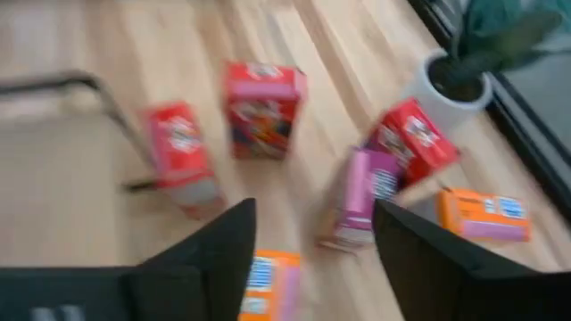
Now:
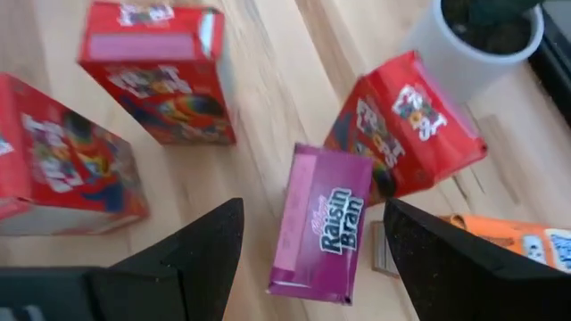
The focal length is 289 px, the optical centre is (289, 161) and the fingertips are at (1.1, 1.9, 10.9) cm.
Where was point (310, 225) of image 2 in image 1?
[366, 188]
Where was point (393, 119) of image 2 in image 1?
[407, 135]
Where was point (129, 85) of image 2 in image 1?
[243, 111]
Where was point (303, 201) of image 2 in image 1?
[360, 176]
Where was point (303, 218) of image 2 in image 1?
[361, 185]
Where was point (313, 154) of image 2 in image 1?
[366, 152]
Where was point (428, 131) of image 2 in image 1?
[428, 142]
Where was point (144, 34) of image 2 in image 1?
[264, 82]
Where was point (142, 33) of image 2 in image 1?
[262, 82]
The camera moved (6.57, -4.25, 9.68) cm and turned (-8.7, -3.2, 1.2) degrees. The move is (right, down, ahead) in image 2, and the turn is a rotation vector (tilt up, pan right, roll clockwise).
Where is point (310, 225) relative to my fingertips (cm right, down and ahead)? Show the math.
Match in image 1: (366, 188)
Lens distortion: small
Corrected for the turn = (366, 188) rotated by (8.7, 3.2, -1.2) degrees = (383, 142)
Parallax in y = 142 - 225 = -83 px
Pixels from centre = 142 - 161 = -19 px
Depth = (focal length · move down - pixels from centre · move ahead) / parallax = (289 · (-4.25) - (-19) · 9.68) / (-83) = (-1228.25 - (-183.92)) / (-83) = -1044.33 / (-83) = 12.6 cm
Right of the camera = (x - centre x) · depth / focal length = (310 - 289) · 12.6 / 289 = 0.9 cm
Down from the camera = (y - centre y) · depth / focal length = (225 - 161) · 12.6 / 289 = 2.8 cm
From the fingertips = (right, down, depth) - fingertips = (0.9, 2.8, 12.6) - (1.1, 1.9, 10.9) = (-0.2, 0.9, 1.7) cm
Between the fingers? maybe
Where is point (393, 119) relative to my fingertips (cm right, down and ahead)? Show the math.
Match in image 1: (407, 135)
Lens distortion: small
Corrected for the turn = (407, 135) rotated by (8.7, 3.2, -1.2) degrees = (429, 86)
Parallax in x = 429 - 393 = 36 px
Pixels from centre = 429 - 289 = 140 px
Depth = (focal length · move right - pixels from centre · move ahead) / parallax = (289 · 6.57 - 140 · 9.68) / 36 = (1898.73 - 1355.2) / 36 = 543.53 / 36 = 15.1 cm
Right of the camera = (x - centre x) · depth / focal length = (393 - 289) · 15.1 / 289 = 5.4 cm
Down from the camera = (y - centre y) · depth / focal length = (119 - 161) · 15.1 / 289 = -2.2 cm
From the fingertips = (right, down, depth) - fingertips = (5.4, -2.2, 15.1) - (1.1, 1.9, 10.9) = (4.3, -4.1, 4.2) cm
Between the fingers? no
